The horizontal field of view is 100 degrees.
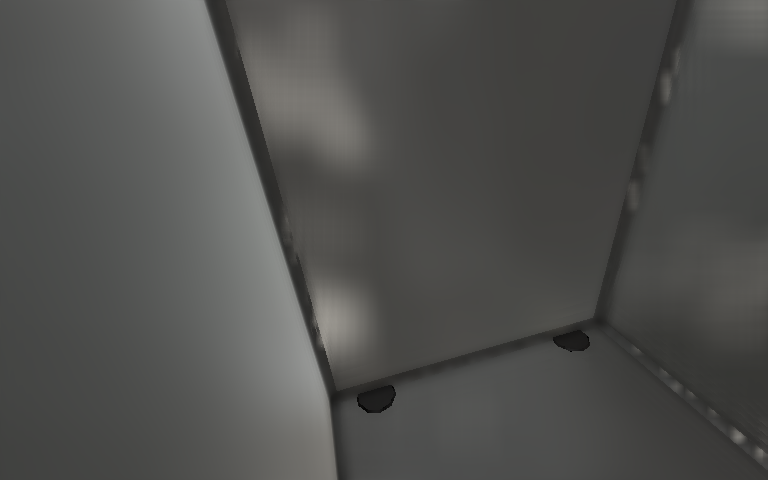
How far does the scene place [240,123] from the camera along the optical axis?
101 millimetres

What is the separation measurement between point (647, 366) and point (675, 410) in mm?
24

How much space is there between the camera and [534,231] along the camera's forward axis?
0.158m

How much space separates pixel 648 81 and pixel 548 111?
0.153 feet

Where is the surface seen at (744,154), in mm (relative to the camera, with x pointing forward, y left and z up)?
(118, -130, 31)

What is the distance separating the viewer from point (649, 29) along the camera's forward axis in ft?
0.414

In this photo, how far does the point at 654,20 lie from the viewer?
12.5cm

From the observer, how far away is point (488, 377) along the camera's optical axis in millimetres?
179

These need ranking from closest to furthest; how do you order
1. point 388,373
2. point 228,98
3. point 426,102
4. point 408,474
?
point 228,98
point 426,102
point 408,474
point 388,373

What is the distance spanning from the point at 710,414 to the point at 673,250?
0.076 metres

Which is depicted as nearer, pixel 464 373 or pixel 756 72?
pixel 756 72

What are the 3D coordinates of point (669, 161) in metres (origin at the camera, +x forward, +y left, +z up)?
(0.143, -0.125, 0.034)

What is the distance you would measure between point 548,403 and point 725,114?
14.2 centimetres

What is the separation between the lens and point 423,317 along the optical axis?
0.167 meters

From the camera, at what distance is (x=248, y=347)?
2.45 inches

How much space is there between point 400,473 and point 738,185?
176 millimetres

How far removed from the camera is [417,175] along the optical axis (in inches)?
5.14

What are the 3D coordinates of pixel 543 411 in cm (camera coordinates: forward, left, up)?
(15.9, -7.8, -8.4)

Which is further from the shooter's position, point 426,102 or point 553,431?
point 553,431

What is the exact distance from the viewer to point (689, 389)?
15.6 centimetres

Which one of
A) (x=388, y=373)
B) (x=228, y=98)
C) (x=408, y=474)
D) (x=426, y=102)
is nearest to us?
(x=228, y=98)

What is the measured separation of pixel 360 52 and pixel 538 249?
12.3 cm
